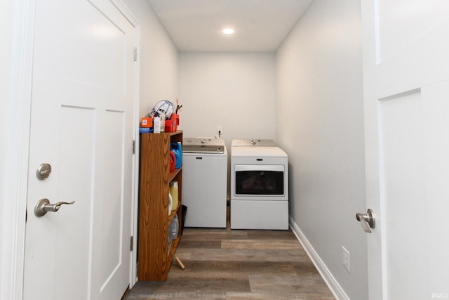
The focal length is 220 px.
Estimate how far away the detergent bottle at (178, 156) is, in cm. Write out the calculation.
Edge pixels: (175, 142), (177, 168)
Actual size ≈ 27.5 cm
Apparent size = √((177 − 175)² + (168 − 142)²) = 26 px
Distance from the camera = focal length × actual size / apparent size = 220 × 27.5 / 26 = 232.7 cm
